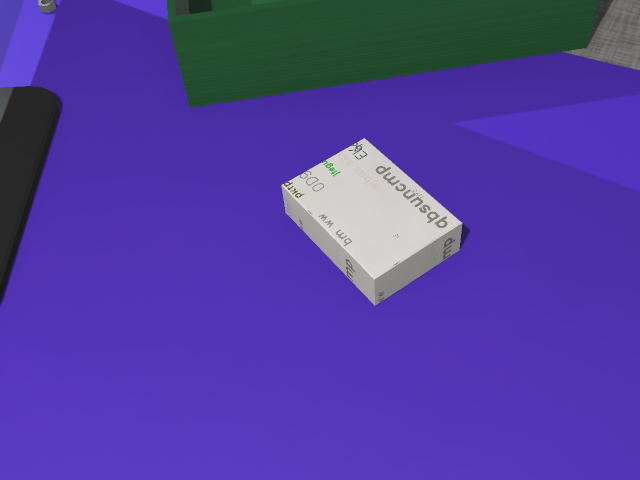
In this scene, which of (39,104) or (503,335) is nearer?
(503,335)

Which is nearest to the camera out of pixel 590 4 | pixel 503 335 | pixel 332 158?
pixel 503 335

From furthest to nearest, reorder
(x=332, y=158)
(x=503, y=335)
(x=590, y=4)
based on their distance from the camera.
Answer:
(x=590, y=4) > (x=332, y=158) > (x=503, y=335)

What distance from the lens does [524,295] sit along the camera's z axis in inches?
18.22

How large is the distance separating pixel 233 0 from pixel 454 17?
0.201m

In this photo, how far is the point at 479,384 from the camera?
429mm

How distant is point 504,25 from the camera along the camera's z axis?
1.873ft

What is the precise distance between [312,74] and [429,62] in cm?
8.7

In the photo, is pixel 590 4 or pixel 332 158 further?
pixel 590 4

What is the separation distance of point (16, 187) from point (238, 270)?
0.551 ft

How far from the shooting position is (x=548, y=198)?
1.667 feet

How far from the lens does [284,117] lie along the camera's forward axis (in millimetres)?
573

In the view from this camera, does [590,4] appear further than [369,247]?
Yes

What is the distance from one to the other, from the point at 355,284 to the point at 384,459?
0.110 metres

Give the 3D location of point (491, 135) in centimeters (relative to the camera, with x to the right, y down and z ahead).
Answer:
(11.8, -7.2, 54.7)

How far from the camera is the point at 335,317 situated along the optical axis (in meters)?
0.462

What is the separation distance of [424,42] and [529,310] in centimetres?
22.0

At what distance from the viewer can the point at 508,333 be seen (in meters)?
0.448

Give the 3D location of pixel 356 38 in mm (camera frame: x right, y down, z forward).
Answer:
(26, -142, 560)

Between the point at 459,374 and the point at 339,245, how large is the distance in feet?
0.327

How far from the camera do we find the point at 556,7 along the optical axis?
565mm

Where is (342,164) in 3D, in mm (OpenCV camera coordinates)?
(14, -47, 501)

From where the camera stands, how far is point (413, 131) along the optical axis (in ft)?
1.821
